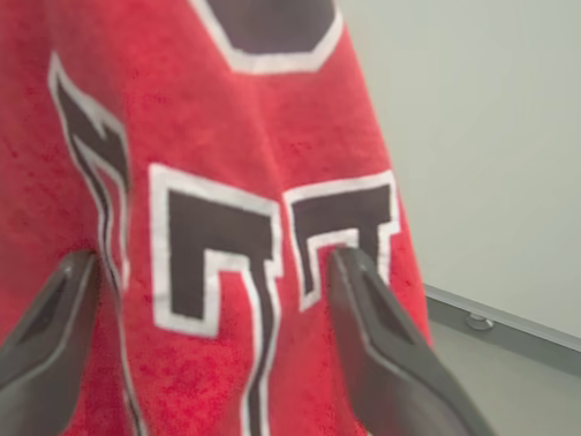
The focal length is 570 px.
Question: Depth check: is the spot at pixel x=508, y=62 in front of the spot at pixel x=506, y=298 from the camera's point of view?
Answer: Yes

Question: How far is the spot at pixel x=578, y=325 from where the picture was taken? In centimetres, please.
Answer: 76cm

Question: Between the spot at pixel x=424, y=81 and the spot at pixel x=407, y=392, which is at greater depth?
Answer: The spot at pixel x=424, y=81

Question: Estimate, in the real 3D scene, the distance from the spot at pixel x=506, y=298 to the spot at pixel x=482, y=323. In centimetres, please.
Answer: 6cm

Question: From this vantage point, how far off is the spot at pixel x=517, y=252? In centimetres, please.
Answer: 77cm

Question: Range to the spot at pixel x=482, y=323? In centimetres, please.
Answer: 84cm

